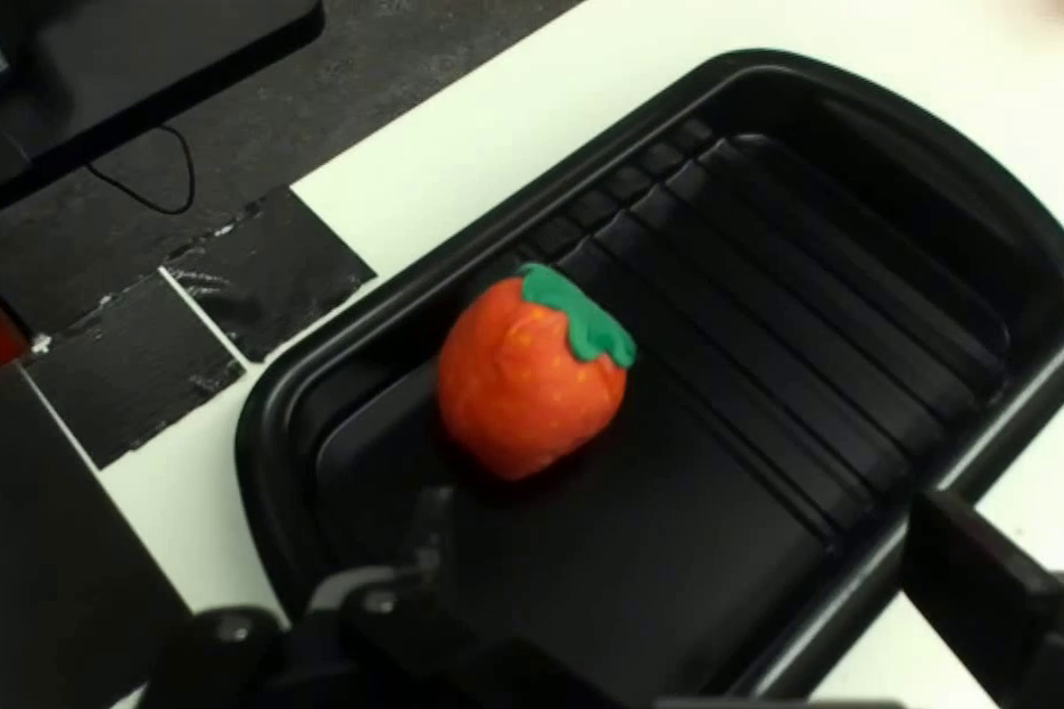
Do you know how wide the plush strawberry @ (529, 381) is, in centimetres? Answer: 4.8 cm
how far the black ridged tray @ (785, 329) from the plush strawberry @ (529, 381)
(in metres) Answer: 0.105 m
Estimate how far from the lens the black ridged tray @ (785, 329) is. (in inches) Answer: 10.6 in
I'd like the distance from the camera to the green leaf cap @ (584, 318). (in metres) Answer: 0.214 m
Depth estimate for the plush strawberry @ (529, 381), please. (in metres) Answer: 0.209 m
